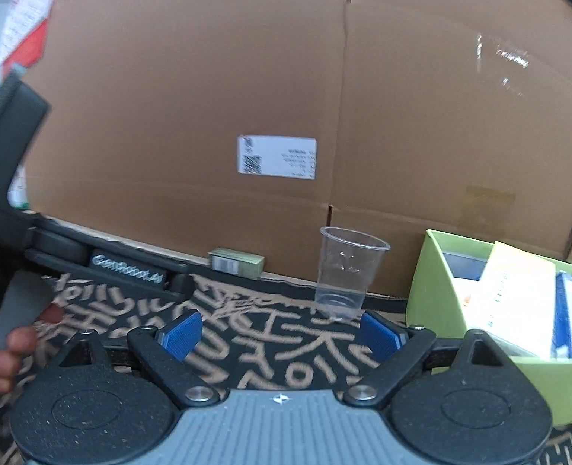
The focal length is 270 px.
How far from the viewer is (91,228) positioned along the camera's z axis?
0.404 meters

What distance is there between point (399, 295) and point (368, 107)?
219 millimetres

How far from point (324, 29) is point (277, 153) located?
149 mm

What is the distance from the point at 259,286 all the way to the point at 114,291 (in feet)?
0.530

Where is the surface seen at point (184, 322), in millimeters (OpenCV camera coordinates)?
(-41, 36, 102)

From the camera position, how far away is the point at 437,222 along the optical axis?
28.3 centimetres

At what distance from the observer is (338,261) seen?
0.886 ft

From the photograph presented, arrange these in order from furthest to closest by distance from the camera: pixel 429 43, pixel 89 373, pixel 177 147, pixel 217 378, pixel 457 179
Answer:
1. pixel 177 147
2. pixel 457 179
3. pixel 429 43
4. pixel 217 378
5. pixel 89 373

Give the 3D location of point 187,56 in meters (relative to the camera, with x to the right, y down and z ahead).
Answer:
(-0.116, -0.212, 0.268)

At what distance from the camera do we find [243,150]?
0.301 metres

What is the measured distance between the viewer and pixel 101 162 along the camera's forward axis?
0.352 metres

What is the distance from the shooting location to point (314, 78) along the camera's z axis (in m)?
0.254

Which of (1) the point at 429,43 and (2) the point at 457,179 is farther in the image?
(2) the point at 457,179

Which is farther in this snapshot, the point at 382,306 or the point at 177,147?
the point at 177,147

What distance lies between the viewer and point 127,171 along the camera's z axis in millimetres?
346

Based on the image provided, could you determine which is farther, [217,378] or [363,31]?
[363,31]

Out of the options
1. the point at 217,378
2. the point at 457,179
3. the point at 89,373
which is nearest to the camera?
the point at 89,373

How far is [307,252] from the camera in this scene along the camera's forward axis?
33.1 cm

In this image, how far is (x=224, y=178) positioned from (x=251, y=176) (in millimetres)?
34

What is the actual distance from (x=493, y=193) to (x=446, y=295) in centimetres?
18.2

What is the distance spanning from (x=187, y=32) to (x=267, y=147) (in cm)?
18.2

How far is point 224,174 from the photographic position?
31.7 centimetres

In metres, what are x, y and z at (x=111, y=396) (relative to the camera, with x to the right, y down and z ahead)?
(-0.039, 0.036, 0.045)
